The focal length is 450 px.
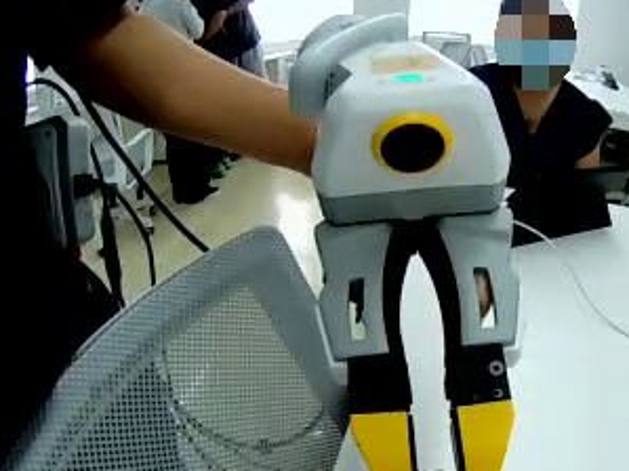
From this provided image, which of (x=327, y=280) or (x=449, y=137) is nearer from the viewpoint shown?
(x=449, y=137)

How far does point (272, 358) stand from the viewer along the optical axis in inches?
13.52

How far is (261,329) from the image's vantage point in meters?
0.340

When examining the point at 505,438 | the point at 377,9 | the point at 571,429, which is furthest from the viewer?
the point at 377,9

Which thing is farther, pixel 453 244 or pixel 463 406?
pixel 453 244

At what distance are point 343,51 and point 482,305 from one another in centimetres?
11.4

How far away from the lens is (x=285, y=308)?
0.354 meters

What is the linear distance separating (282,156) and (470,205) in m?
0.168

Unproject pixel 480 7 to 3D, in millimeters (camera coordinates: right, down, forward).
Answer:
(1454, -2333, 3796)

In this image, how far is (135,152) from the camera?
2286mm

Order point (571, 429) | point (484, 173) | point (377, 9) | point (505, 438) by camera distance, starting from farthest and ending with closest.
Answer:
point (377, 9) > point (571, 429) > point (484, 173) > point (505, 438)

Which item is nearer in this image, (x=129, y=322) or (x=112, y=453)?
(x=112, y=453)

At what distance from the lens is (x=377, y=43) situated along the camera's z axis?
172 mm

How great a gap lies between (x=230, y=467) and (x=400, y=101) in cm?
27.0

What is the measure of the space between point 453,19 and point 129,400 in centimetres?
457.0

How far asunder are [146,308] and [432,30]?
452.7cm

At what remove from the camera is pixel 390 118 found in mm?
144

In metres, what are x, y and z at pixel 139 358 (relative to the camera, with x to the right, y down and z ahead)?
(-0.115, 0.071, 0.260)

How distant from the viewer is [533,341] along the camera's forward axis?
39.8 centimetres

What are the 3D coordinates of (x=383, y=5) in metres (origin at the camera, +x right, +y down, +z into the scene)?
(0.551, -2.409, 4.168)

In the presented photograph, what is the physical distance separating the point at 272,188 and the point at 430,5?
8.505 feet

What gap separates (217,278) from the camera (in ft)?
1.026

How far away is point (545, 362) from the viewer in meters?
0.370
